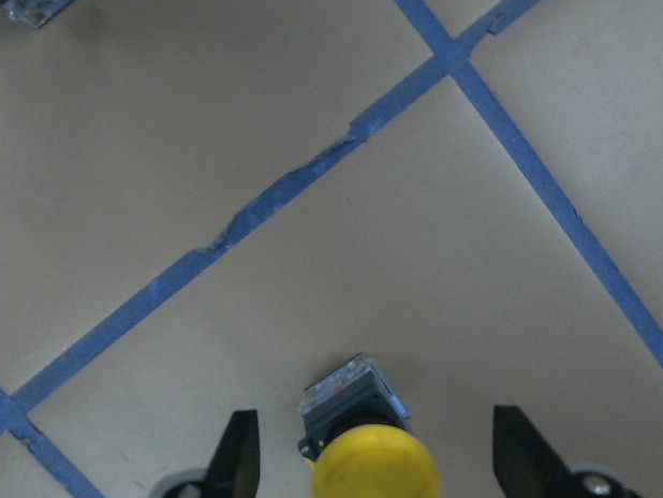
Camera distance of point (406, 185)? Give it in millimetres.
roughly 211 mm
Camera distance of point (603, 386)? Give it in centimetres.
roughly 23 cm
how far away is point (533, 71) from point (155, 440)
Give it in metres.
roughly 0.22 m
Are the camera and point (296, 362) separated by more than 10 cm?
yes
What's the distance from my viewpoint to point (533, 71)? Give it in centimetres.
roughly 21 cm
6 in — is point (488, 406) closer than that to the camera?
no
